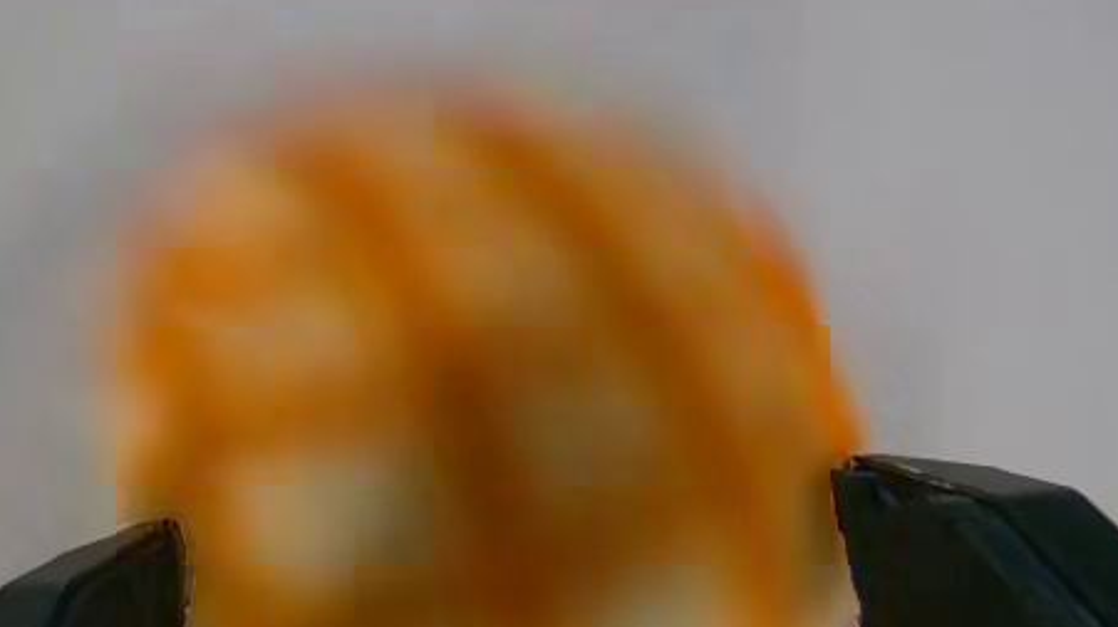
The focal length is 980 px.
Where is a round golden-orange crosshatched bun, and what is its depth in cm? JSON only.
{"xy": [474, 434], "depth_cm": 9.5}
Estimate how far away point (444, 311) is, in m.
0.10
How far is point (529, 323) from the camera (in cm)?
9.8
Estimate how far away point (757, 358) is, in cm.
10.2
